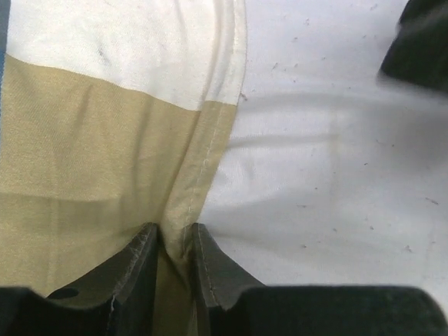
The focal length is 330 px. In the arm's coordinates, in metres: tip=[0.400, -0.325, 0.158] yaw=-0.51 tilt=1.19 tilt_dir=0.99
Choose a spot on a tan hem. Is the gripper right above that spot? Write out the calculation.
Tan hem: pixel (189, 191)
Going straight down, the gripper lands at: (175, 230)
Error right in the picture ≈ 0.004 m
Error up in the picture ≈ 0.014 m
Picture right, in the arm's axes = (cos(yaw), sin(yaw)) = (cos(-0.51), sin(-0.51)) = (0.873, -0.488)
Picture up, in the arm's axes = (-sin(yaw), cos(yaw)) = (0.488, 0.873)
Move = error right × picture right + error up × picture up = 0.004 × (0.873, -0.488) + 0.014 × (0.488, 0.873) = (0.010, 0.010) m
Target = tip + move = (0.400, -0.325) + (0.010, 0.010) = (0.410, -0.315) m
Distance to move = √(0.010² + 0.010²) = 0.014 m
Lined up (within 0.02 m)? 0.014 < 0.02, so yes
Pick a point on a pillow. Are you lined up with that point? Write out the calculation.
Pillow: pixel (100, 146)
Going straight down, the gripper lands at: (175, 230)
Error right in the picture ≈ -0.034 m
Error up in the picture ≈ 0.032 m
Picture right, in the arm's axes = (cos(yaw), sin(yaw)) = (cos(-0.51), sin(-0.51)) = (0.873, -0.488)
Picture up, in the arm's axes = (-sin(yaw), cos(yaw)) = (0.488, 0.873)
Move = error right × picture right + error up × picture up = -0.034 × (0.873, -0.488) + 0.032 × (0.488, 0.873) = (-0.014, 0.045) m
Target = tip + move = (0.400, -0.325) + (-0.014, 0.045) = (0.386, -0.280) m
Distance to move = √((-0.014)² + 0.045²) = 0.047 m
Lined up (within 0.02 m)? 0.047 ≥ 0.02, so no
